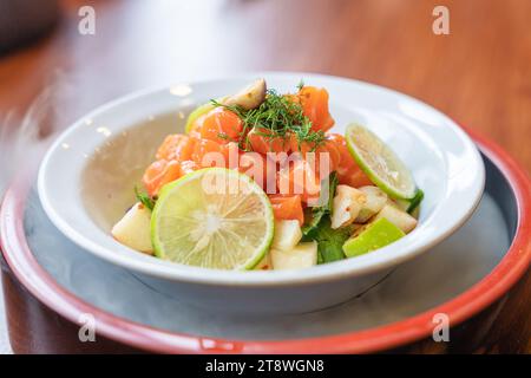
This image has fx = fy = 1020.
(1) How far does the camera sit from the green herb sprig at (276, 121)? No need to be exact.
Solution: The green herb sprig at (276, 121) sits about 42 cm away.
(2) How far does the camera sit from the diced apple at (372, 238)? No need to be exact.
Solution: The diced apple at (372, 238) sits about 40 cm away.
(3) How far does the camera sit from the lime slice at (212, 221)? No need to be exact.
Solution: The lime slice at (212, 221) sits about 39 cm away.
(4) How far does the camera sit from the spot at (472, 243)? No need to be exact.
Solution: The spot at (472, 243) sits about 42 cm away.
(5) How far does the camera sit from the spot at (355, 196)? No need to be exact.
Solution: The spot at (355, 196) sits about 41 cm away.
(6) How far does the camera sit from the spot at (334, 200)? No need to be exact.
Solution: The spot at (334, 200) sits about 41 cm away.
